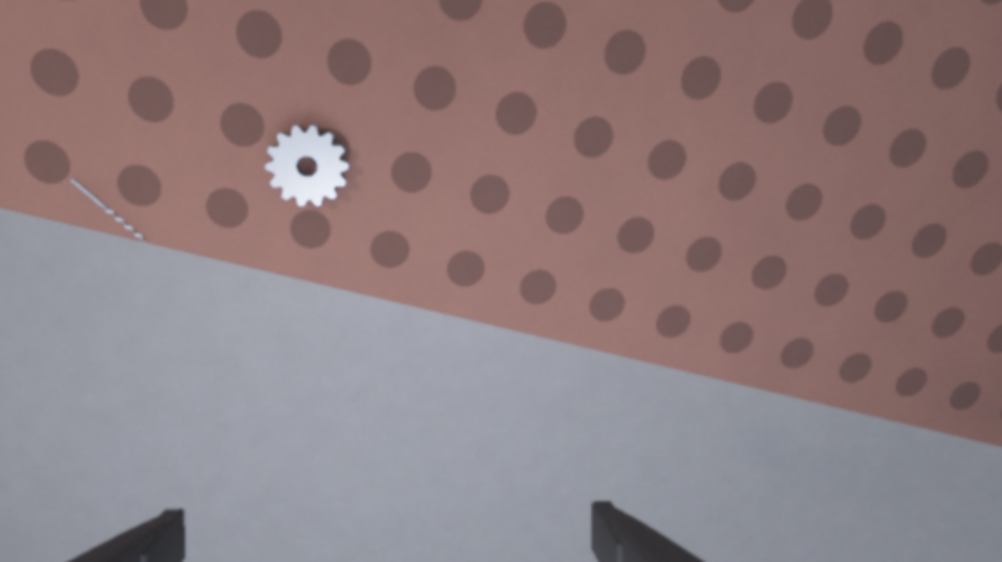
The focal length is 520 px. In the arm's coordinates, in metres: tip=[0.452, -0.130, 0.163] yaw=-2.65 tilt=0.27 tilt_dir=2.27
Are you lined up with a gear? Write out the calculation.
Gear: at (296, 175)
Going straight down, the gripper lands at: (390, 254)
Offset right in the image ≈ -0.058 m
Offset up in the image ≈ 0.059 m
Image right, in the arm's axes = (cos(yaw), sin(yaw)) = (cos(-2.65), sin(-2.65)) = (-0.882, -0.472)
Image up, in the arm's axes = (-sin(yaw), cos(yaw)) = (0.472, -0.882)
Move = offset right × image right + offset up × image up = -0.058 × (-0.882, -0.472) + 0.059 × (0.472, -0.882) = (0.079, -0.025) m
New position = tip + move = (0.452, -0.130) + (0.079, -0.025) = (0.531, -0.155) m
Length of the move = √(0.079² + (-0.025)²) = 0.083 m
Lined up (within 0.02 m)? 0.083 ≥ 0.02, so no
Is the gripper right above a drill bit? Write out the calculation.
Drill bit: at (103, 206)
Going straight down, the gripper lands at: (390, 254)
Offset right in the image ≈ -0.186 m
Offset up in the image ≈ 0.041 m
Image right, in the arm's axes = (cos(yaw), sin(yaw)) = (cos(-2.65), sin(-2.65)) = (-0.882, -0.472)
Image up, in the arm's axes = (-sin(yaw), cos(yaw)) = (0.472, -0.882)
Move = offset right × image right + offset up × image up = -0.186 × (-0.882, -0.472) + 0.041 × (0.472, -0.882) = (0.183, 0.052) m
New position = tip + move = (0.452, -0.130) + (0.183, 0.052) = (0.635, -0.078) m
Length of the move = √(0.183² + 0.052²) = 0.190 m
Lined up (within 0.02 m)? 0.190 ≥ 0.02, so no
